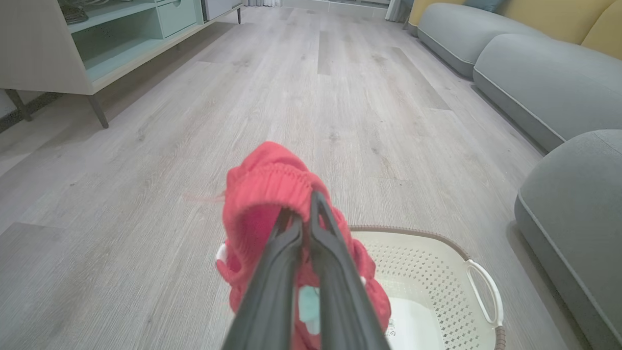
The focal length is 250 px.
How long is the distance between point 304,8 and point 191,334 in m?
4.155

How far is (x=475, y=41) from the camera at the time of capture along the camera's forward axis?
5.267ft

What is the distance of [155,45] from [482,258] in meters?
1.532

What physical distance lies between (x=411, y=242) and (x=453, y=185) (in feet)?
1.525

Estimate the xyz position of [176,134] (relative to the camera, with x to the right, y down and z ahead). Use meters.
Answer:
(-0.521, -0.158, 0.957)

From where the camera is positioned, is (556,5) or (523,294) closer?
(523,294)

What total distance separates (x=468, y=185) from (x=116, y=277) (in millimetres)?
1059

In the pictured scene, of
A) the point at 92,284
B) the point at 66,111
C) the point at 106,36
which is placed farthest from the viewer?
the point at 106,36

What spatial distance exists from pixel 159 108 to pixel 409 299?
3.882 feet

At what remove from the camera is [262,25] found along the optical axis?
2.507 metres

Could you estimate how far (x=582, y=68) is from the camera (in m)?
0.926

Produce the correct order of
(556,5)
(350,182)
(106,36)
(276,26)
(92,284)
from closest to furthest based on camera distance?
1. (92,284)
2. (350,182)
3. (106,36)
4. (556,5)
5. (276,26)

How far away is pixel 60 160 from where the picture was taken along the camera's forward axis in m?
0.802

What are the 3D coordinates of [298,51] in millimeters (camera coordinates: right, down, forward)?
(-99, -965, 1911)

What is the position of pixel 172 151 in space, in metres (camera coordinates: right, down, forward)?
(-0.492, -0.083, 0.875)

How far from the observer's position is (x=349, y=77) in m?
1.578

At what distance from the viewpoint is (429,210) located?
0.768 m

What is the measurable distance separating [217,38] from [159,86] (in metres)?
1.011

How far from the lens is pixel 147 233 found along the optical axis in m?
0.631

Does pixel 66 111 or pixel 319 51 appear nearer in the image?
pixel 66 111

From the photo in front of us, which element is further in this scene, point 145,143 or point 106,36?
point 106,36

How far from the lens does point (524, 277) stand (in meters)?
0.616

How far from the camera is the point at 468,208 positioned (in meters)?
0.786
